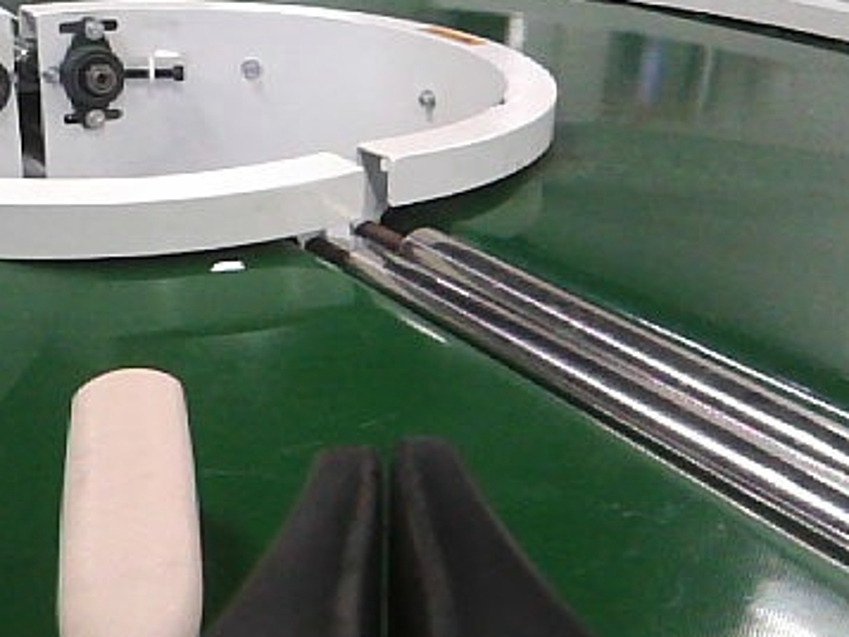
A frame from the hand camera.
Find the gripper displacement, left-right and up-down in the camera view, that aligns it with the broom. Use centimetres. Digits only. Positive means left and down.
(6.7, 12.5)
What's the forward offset of the broom from the fingertips along the tool axis, in centimetres? Digits only.
17.1
